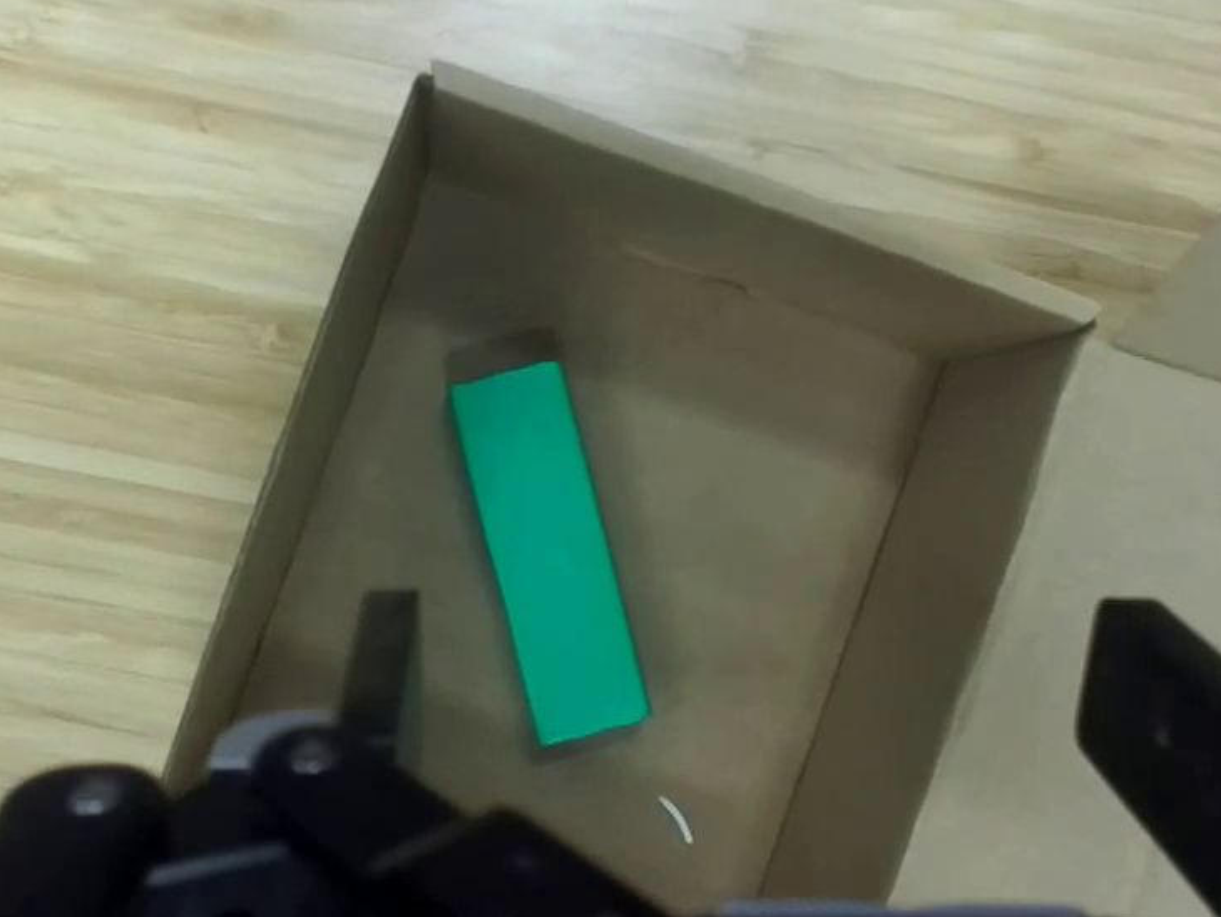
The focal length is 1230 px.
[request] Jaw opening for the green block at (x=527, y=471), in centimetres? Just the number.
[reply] 2.8
